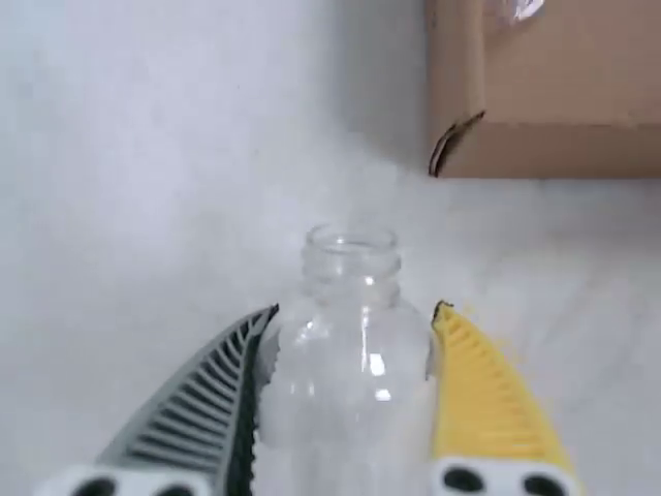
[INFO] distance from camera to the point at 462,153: 13.7cm
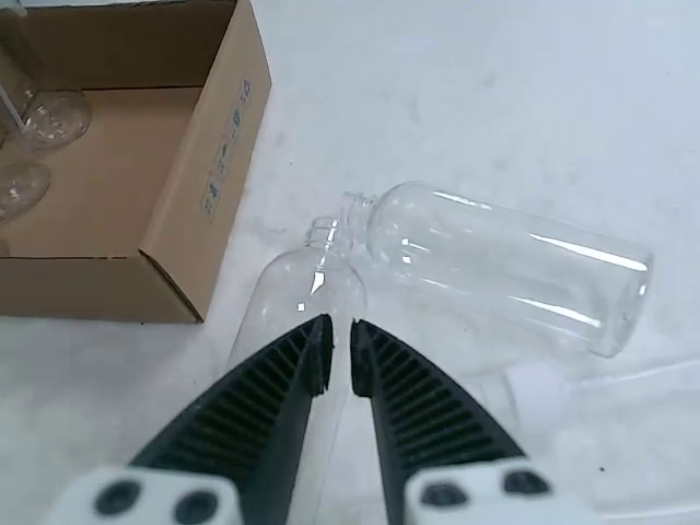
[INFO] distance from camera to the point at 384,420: 10.0cm
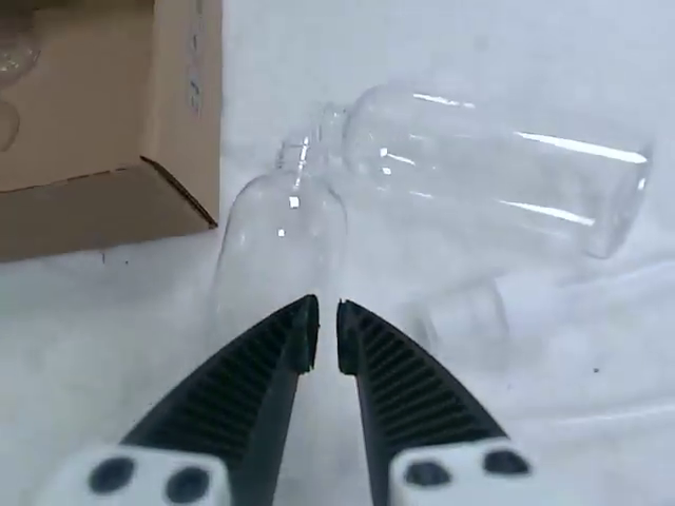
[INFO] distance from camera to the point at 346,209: 21.0cm
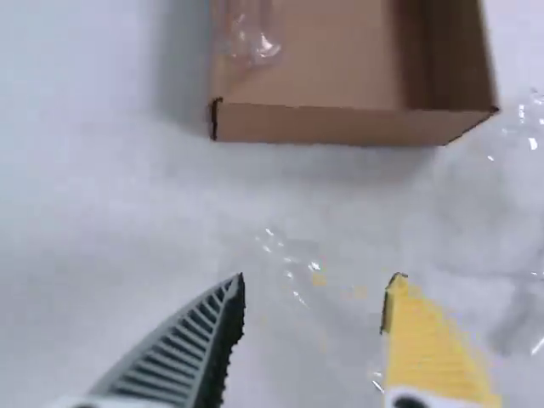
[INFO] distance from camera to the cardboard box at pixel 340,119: 20.1cm
